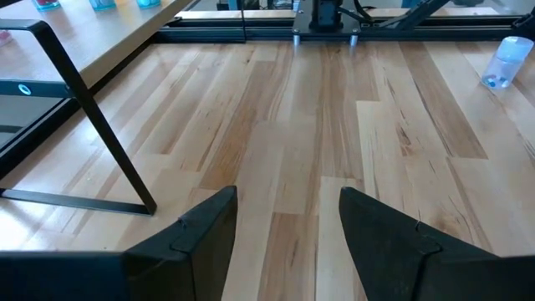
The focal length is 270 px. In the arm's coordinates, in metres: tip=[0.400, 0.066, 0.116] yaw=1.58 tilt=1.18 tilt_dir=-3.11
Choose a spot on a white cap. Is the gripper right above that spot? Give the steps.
White cap: at (515, 47)
Going straight down, the gripper lands: below the picture
Offset right in the picture: about 0.297 m
Offset up in the picture: about 0.271 m
Picture right, in the arm's axes = (cos(yaw), sin(yaw)) = (cos(1.58), sin(1.58)) = (-0.009, 1.000)
Picture up, in the arm's axes = (-sin(yaw), cos(yaw)) = (-1.000, -0.009)
Move = offset right * picture right + offset up * picture up = 0.297 * (-0.009, 1.000) + 0.271 * (-1.000, -0.009) = (-0.274, 0.295) m
Target = tip + move = (0.400, 0.066) + (-0.274, 0.295) = (0.126, 0.361) m
Length of the move = sqrt((-0.274)^2 + 0.295^2) = 0.403 m
Lined up (within 0.02 m)? 0.403 >= 0.02, so no
